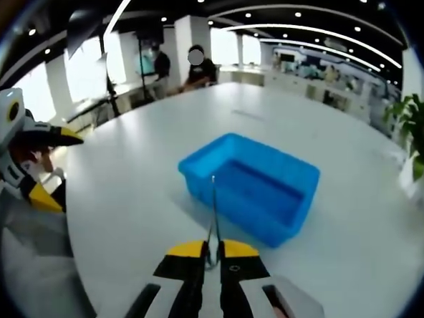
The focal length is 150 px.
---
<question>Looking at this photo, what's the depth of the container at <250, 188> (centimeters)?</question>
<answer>around 22.8 centimeters</answer>
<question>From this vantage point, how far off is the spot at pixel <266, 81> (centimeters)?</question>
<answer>around 224.3 centimeters</answer>
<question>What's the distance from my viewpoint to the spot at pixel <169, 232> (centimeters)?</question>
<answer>around 17.6 centimeters</answer>
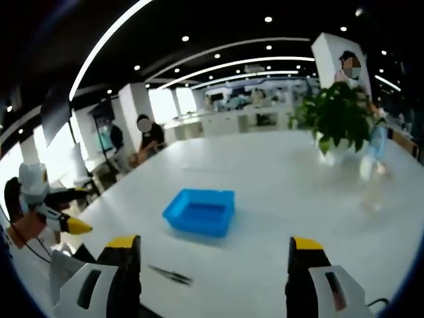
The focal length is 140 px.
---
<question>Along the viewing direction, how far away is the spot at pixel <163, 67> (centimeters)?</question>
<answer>around 279.6 centimeters</answer>
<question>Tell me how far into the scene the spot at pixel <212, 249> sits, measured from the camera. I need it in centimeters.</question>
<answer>around 27.6 centimeters</answer>
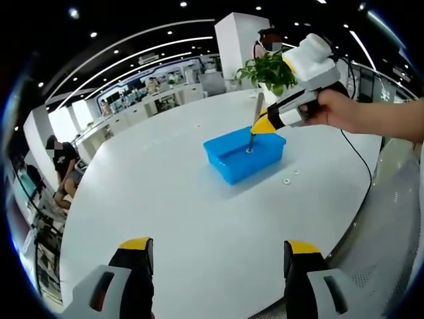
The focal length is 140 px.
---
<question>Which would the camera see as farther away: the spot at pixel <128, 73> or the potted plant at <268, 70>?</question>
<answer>the spot at pixel <128, 73></answer>
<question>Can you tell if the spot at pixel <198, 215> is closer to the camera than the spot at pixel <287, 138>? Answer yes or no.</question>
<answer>yes</answer>
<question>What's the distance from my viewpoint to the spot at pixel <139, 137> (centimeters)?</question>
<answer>around 62.9 centimeters</answer>
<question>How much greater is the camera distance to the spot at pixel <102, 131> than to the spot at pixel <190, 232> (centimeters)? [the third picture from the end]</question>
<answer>around 32.1 centimeters</answer>
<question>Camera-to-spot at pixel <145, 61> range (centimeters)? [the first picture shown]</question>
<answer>around 132.8 centimeters</answer>
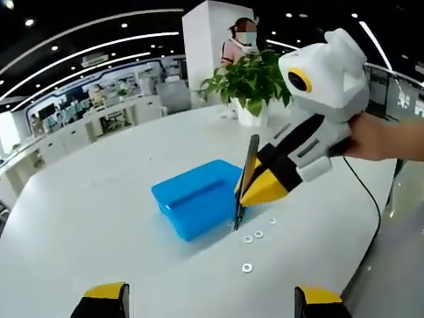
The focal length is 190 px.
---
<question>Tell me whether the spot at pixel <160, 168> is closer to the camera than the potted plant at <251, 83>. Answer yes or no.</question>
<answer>yes</answer>
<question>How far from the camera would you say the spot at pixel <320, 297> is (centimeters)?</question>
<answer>around 6.7 centimeters</answer>
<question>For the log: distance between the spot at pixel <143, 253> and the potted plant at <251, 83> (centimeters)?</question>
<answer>around 59.2 centimeters</answer>
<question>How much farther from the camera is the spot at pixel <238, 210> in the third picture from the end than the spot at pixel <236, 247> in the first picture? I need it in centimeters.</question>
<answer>28.7 centimeters</answer>
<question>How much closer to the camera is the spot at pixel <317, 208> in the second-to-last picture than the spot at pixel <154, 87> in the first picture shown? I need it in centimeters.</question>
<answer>170.2 centimeters</answer>
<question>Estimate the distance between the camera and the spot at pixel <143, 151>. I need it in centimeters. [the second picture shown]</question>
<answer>around 191.6 centimeters</answer>
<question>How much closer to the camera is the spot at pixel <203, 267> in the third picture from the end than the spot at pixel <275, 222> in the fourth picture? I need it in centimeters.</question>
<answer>6.0 centimeters</answer>
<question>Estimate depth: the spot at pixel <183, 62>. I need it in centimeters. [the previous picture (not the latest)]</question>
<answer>around 411.4 centimeters</answer>
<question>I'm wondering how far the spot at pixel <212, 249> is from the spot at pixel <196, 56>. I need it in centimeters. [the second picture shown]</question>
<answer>around 392.0 centimeters</answer>
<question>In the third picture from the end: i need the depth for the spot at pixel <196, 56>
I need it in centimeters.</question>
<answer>around 272.2 centimeters</answer>
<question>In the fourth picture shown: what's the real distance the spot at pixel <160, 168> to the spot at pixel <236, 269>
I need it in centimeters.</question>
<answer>around 36.3 centimeters</answer>
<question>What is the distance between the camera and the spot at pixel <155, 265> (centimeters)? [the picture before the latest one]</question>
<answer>around 18.1 centimeters</answer>
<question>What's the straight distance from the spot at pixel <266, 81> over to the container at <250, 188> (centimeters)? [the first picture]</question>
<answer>around 259.3 centimeters</answer>
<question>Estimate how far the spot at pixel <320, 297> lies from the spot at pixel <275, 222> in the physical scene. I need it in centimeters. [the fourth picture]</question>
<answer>around 23.7 centimeters</answer>
